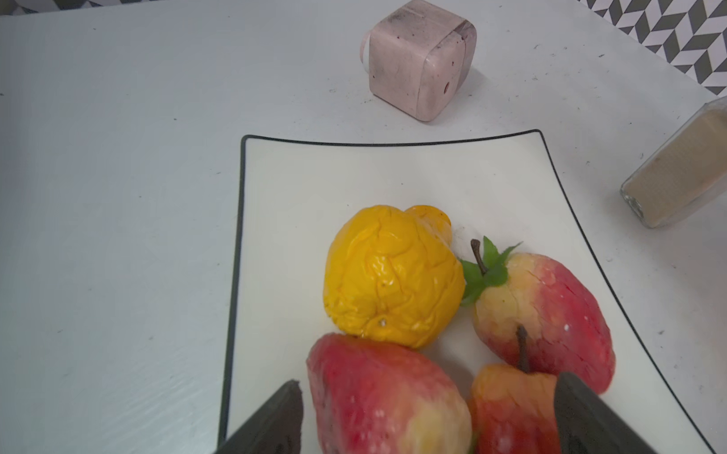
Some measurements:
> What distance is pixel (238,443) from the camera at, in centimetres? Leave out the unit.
7.2
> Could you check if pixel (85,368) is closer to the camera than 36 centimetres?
Yes
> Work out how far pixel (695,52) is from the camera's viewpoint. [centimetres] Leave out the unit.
32.0
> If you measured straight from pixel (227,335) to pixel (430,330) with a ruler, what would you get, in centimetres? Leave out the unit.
10.8
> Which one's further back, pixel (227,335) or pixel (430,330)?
pixel (227,335)
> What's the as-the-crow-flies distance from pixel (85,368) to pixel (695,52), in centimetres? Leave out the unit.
63.8
